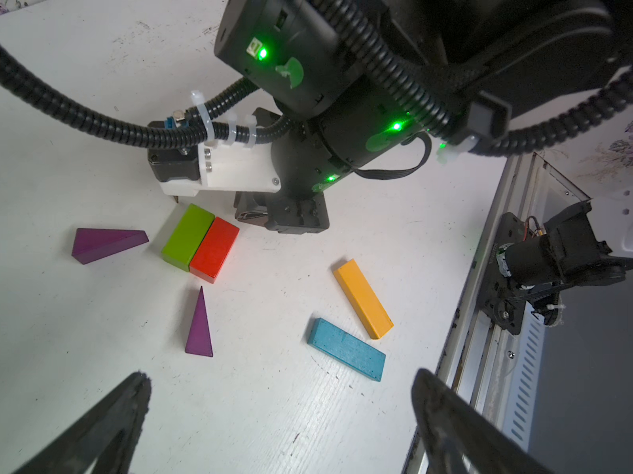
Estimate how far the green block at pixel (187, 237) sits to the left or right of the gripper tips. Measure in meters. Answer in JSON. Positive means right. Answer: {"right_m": -0.098}
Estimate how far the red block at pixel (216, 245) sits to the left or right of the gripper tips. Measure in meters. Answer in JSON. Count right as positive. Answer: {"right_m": -0.069}
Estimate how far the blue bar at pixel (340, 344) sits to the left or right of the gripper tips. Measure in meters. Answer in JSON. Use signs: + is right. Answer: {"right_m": 0.065}
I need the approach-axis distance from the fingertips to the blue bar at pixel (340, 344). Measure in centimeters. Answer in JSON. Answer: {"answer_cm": 15.1}
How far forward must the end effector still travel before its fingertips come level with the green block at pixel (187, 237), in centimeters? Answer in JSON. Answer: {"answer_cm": 18.4}
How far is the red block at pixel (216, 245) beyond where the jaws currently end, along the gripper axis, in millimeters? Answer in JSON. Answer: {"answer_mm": 185}
